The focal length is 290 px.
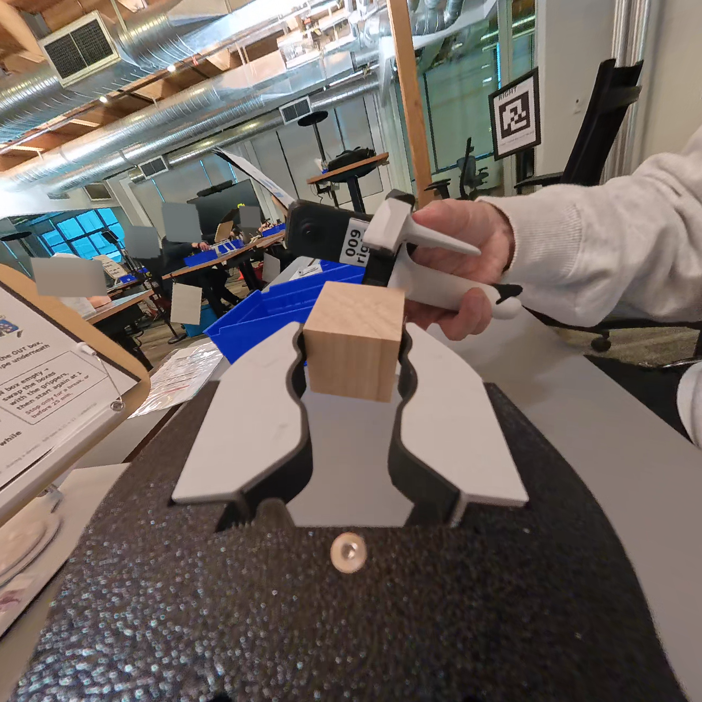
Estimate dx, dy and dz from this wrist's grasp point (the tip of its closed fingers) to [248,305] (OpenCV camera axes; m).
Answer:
(-0.212, -0.083, 0.469)

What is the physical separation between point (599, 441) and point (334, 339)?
0.25 metres

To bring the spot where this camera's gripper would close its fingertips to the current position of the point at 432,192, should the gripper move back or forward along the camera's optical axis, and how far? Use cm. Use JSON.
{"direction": "forward", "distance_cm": 340.3}

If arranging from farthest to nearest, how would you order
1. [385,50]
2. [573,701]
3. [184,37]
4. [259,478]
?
[385,50] → [184,37] → [259,478] → [573,701]

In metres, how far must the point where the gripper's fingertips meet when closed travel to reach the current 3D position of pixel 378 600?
0.11

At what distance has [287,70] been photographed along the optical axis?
4.28 m

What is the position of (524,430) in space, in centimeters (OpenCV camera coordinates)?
(4.4, 2.0, 7.6)

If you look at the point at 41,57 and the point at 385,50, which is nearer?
the point at 41,57

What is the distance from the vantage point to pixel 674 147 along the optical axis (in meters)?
2.47

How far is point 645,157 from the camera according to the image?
2736 mm

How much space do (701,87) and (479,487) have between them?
386.3cm

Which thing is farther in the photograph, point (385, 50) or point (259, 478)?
point (385, 50)

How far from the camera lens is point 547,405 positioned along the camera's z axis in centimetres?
28.2

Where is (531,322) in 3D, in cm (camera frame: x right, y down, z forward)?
(25.4, -4.0, 41.3)

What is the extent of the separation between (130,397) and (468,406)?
0.40 meters

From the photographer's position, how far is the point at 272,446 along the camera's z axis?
0.07 metres

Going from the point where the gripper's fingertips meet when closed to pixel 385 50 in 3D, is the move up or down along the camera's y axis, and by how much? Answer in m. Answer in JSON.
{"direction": "up", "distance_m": 4.169}

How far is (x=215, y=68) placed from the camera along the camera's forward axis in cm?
437.7

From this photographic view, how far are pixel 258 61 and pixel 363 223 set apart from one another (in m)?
5.85

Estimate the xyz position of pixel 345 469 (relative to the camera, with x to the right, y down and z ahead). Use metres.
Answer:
(-0.005, 0.115, 0.288)

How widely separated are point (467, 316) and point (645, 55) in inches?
162.84

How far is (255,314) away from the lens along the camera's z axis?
62.6 cm

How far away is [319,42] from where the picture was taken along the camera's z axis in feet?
13.55

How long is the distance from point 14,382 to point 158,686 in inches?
15.12

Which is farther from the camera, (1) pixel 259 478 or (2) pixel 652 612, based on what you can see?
(2) pixel 652 612

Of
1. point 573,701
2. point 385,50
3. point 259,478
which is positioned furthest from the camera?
point 385,50

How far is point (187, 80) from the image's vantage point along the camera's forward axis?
14.664 ft
